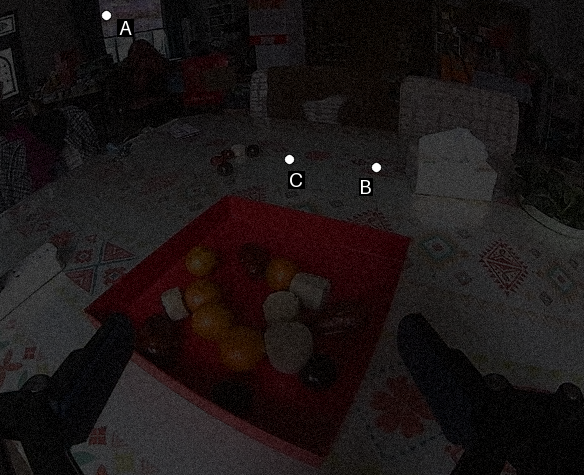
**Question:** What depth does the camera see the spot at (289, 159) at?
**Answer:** 58.5 centimetres

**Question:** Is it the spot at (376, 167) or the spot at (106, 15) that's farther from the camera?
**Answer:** The spot at (106, 15)

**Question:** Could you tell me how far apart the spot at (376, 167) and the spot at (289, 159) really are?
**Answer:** 16.6 centimetres

